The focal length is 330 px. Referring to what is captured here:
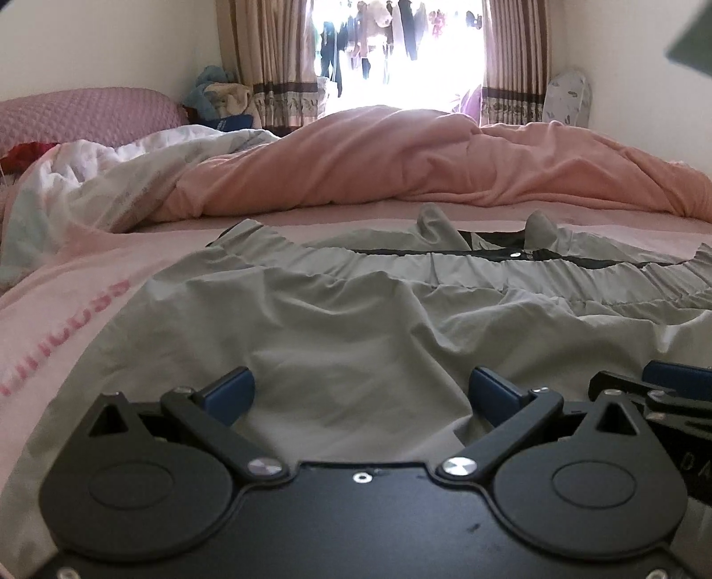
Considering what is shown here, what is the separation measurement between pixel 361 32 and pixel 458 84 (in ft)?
3.363

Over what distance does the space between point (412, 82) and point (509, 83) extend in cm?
93.8

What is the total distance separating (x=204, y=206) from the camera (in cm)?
52.0

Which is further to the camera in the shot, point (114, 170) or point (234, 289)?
point (114, 170)

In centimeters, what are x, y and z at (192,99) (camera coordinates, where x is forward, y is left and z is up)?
(182.6, 120.0, 136.0)

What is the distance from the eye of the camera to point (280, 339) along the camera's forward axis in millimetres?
161

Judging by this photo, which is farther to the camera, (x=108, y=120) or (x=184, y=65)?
(x=184, y=65)

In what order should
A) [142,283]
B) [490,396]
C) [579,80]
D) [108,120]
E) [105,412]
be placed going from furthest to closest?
[579,80], [108,120], [142,283], [490,396], [105,412]

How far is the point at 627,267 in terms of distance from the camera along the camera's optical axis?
0.722 feet

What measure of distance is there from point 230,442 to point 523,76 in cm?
289.2

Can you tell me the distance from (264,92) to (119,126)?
1149 mm

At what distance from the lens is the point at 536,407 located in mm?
83

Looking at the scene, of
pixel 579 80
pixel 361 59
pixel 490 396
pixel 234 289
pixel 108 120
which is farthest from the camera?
pixel 361 59

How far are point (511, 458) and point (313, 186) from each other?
526 millimetres

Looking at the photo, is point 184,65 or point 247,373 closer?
point 247,373

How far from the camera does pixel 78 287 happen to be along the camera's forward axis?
0.295 meters

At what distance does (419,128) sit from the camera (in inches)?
21.80

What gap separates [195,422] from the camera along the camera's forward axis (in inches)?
2.90

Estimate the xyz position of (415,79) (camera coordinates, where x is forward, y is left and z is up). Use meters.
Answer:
(2.584, -0.466, 1.969)

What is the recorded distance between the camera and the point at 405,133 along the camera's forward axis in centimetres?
54.5

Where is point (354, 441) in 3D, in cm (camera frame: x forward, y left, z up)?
(12.4, 0.4, -5.8)

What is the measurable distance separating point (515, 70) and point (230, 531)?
2891 millimetres

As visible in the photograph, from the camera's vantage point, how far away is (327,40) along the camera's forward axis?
2.372 meters
